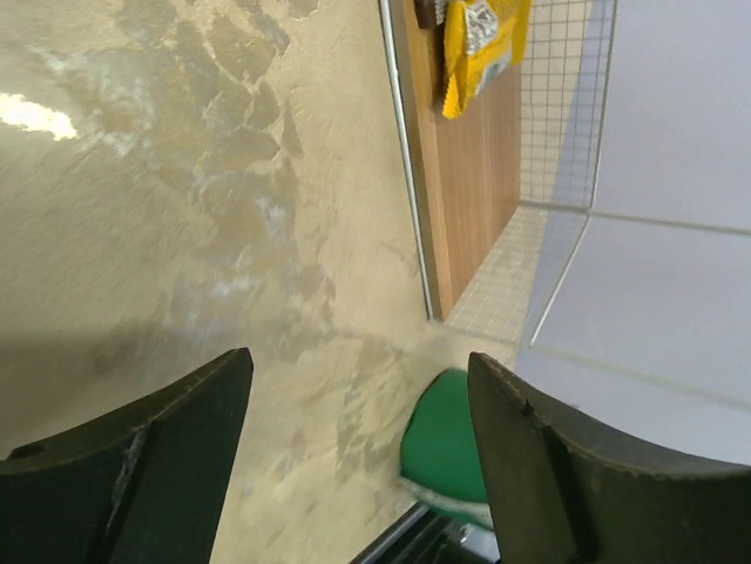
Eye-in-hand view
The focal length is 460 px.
the small yellow candy bag located at [486, 29] horizontal offset from tool tip: 6.8cm right
end effector to the small yellow candy bag located at [486, 29] axial: 19.6cm
